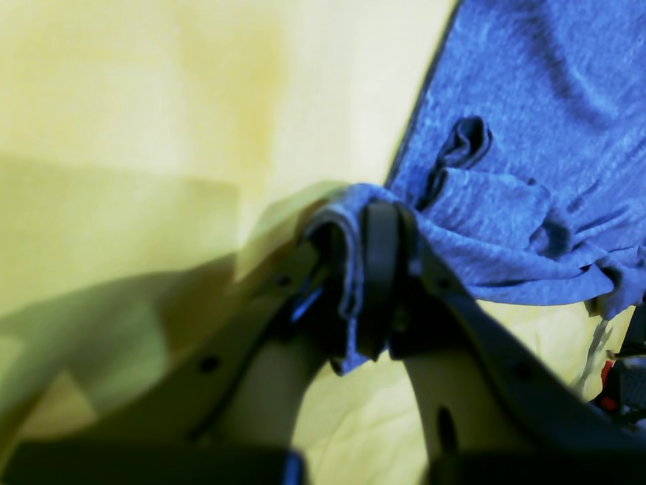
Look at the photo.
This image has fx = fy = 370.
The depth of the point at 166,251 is 8.6 cm.
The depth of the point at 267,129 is 9.0 cm.
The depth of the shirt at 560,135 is 19.1 cm.
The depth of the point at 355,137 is 10.5 cm.
